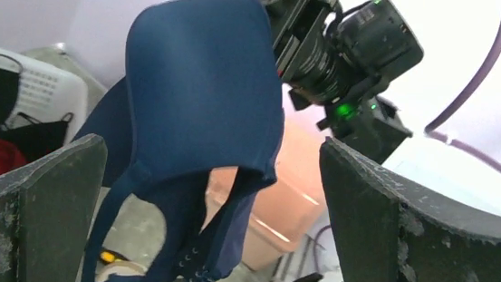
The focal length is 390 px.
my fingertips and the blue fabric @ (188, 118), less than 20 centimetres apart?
yep
